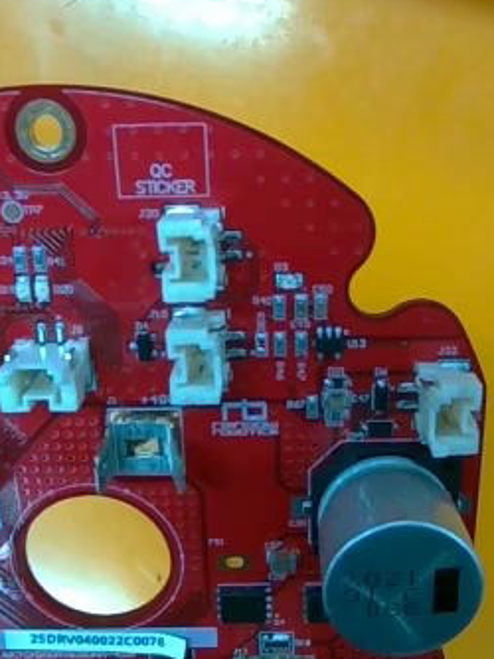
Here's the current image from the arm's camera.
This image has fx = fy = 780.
Depth reading at point <447, 206>? Round it. Don't use digits.

nineteen centimetres

Compute the norm of the vector from point <271, 48> to point <192, 12>. Round it. Don't use digits.

two centimetres

10 centimetres — is point <447, 72> closer than that to the camera?

no

What is the true 3D distance from point <447, 206> to point <447, 72>? Round it. Don't use digits.

three centimetres

Next, the distance between point <291, 127> and point <103, 56>. Round it. Don't use digits.

five centimetres

the camera and point <291, 127> more than 10 centimetres apart?

yes

Depth estimate for point <340, 139>, please. Round it. Don't use digits.

nineteen centimetres

